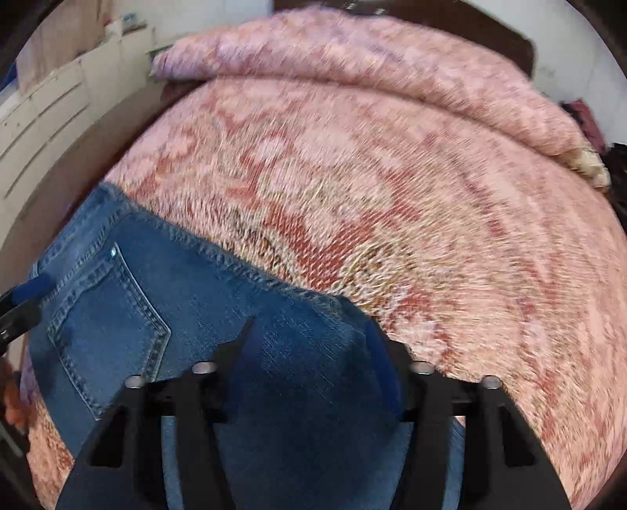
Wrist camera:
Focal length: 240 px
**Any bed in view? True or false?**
true

